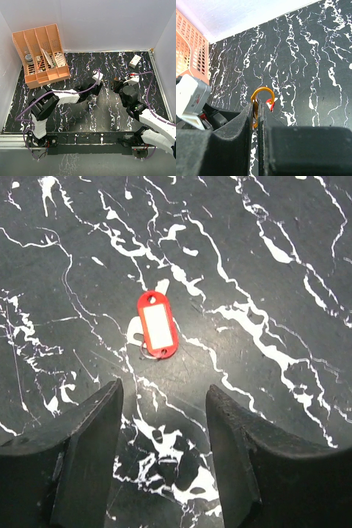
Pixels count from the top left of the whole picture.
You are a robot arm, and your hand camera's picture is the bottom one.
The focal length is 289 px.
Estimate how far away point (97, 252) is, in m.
0.214
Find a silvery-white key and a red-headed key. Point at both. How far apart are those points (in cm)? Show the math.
Silvery-white key: pixel (133, 331), depth ≈ 20.2 cm
Red-headed key: pixel (156, 327), depth ≈ 19.8 cm
Difference in the image plane ≈ 1.7 cm
Depth difference = 20.2 - 19.8 = 0.4 cm
Total distance = sqrt(difference in the image plane^2 + depth difference^2) = sqrt(1.7^2 + 0.4^2) = 1.7 cm
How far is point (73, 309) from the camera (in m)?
0.206
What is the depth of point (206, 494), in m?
0.183
